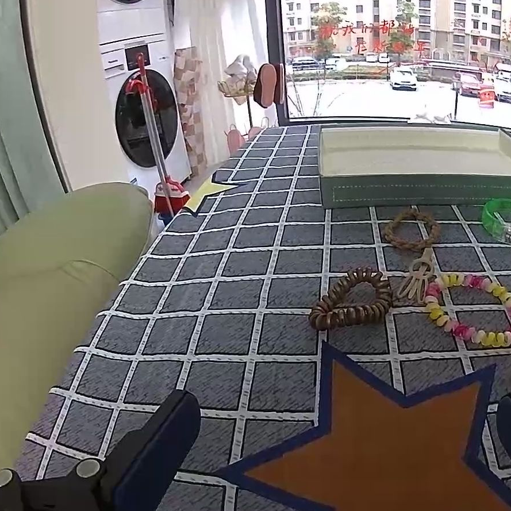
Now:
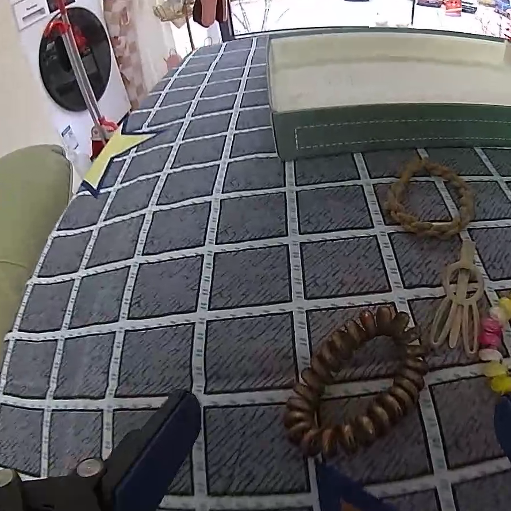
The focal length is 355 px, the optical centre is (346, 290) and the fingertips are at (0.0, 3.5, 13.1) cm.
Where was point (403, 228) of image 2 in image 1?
[392, 244]
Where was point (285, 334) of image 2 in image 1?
[316, 285]
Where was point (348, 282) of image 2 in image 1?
[354, 267]
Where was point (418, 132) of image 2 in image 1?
[413, 193]
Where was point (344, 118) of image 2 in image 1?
[365, 183]
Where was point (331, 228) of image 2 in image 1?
[349, 243]
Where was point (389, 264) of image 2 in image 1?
[380, 260]
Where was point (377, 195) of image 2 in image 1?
[380, 228]
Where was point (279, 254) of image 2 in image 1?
[317, 253]
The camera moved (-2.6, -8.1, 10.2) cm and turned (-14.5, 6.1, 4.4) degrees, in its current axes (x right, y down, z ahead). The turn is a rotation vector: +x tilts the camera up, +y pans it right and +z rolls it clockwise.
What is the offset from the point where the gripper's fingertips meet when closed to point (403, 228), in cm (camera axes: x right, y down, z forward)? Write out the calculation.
Match in image 1: (392, 244)
Lens distortion: small
Without the rotation = (392, 244) rotated by (14.5, -6.1, -4.4) degrees = (348, 146)
Shift in y = 146 - 228 = -82 px
Pixels from centre = 146 - 290 = -144 px
Depth = (focal length * move down - pixels from centre * move ahead) / shift = (355 * (-8.1) - (-144) * 10.2) / (-82) = (-2875.5 - (-1468.8)) / (-82) = -1406.7 / (-82) = 17.2 cm
Right of the camera = (x - centre x) * depth / focal length = (403 - 346) * 17.2 / 355 = 2.8 cm
Down from the camera = (y - centre y) * depth / focal length = (228 - 290) * 17.2 / 355 = -3.0 cm
Offset = (right, down, depth) - fingertips = (2.8, -3.0, 17.2) - (0.0, 3.5, 13.1) = (2.8, -6.5, 4.1) cm
If I closed now, would that point be between the fingertips? no
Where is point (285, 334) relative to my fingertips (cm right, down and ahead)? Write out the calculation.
Match in image 1: (316, 285)
Lens distortion: small
Without the rotation = (316, 285) rotated by (14.5, -6.1, -4.4) degrees = (272, 196)
Shift in y = 196 - 334 = -138 px
Pixels from centre = 196 - 290 = -94 px
Depth = (focal length * move down - pixels from centre * move ahead) / shift = (355 * (-8.1) - (-94) * 10.2) / (-138) = (-2875.5 - (-958.8)) / (-138) = -1916.7 / (-138) = 13.9 cm
Right of the camera = (x - centre x) * depth / focal length = (285 - 346) * 13.9 / 355 = -2.4 cm
Down from the camera = (y - centre y) * depth / focal length = (334 - 290) * 13.9 / 355 = 1.7 cm
Offset = (right, down, depth) - fingertips = (-2.4, 1.7, 13.9) - (0.0, 3.5, 13.1) = (-2.4, -1.8, 0.8) cm
If I closed now, would that point be between the fingertips? maybe
